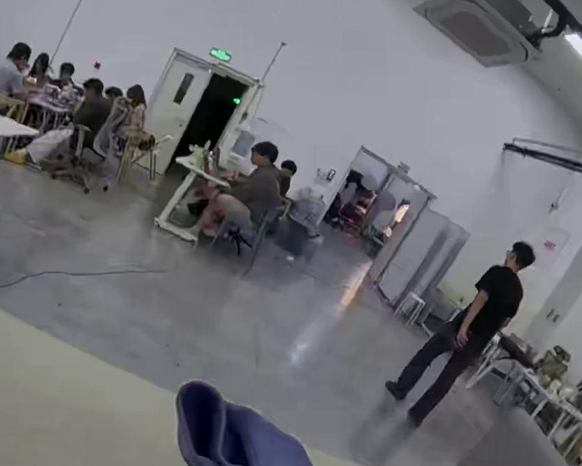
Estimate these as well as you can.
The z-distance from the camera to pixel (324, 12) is 619.3 centimetres.
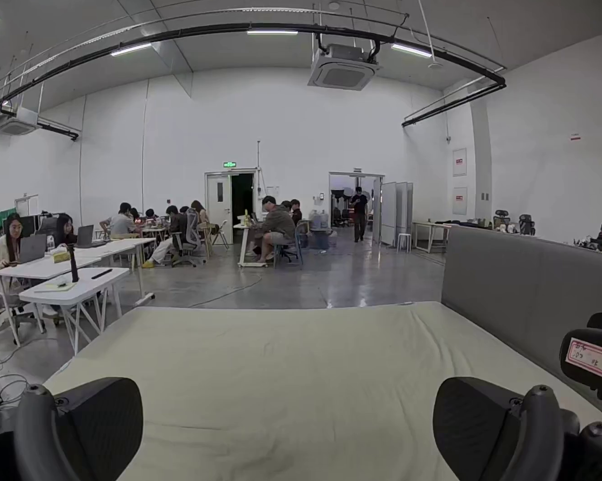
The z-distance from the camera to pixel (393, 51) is 531.8 centimetres.
